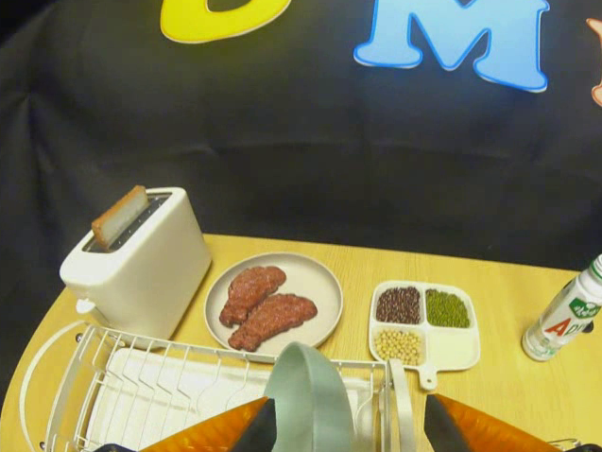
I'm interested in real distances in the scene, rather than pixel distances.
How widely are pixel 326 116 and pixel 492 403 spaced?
56.6 cm

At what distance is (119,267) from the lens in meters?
0.313

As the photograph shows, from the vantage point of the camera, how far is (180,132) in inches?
22.65

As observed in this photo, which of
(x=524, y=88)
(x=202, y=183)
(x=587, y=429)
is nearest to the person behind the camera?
(x=587, y=429)

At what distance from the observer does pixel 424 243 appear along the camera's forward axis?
2.081ft

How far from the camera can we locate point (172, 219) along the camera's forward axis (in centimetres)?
41.5

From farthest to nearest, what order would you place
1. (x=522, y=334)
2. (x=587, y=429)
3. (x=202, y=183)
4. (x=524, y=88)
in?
1. (x=202, y=183)
2. (x=524, y=88)
3. (x=522, y=334)
4. (x=587, y=429)

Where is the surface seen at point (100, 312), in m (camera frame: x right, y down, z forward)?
(-0.258, 0.105, 0.316)

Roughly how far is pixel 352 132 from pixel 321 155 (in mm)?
75

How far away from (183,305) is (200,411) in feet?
0.619

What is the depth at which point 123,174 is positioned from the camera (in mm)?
647

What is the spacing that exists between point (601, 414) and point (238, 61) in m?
0.871

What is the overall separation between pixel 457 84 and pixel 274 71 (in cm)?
30.9

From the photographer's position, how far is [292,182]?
60.9 centimetres

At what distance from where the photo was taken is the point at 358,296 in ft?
1.482

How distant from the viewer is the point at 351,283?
0.481m

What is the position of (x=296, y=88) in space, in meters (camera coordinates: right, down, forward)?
(-0.019, -0.278, 0.495)

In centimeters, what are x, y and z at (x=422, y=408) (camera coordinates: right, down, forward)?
(13.5, 23.9, 27.8)

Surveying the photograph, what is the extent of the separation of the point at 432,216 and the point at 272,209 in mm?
330

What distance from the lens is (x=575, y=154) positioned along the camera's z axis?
0.427m

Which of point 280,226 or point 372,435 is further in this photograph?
point 280,226

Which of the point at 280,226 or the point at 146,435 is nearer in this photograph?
the point at 146,435

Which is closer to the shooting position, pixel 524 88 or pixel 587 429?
pixel 587 429
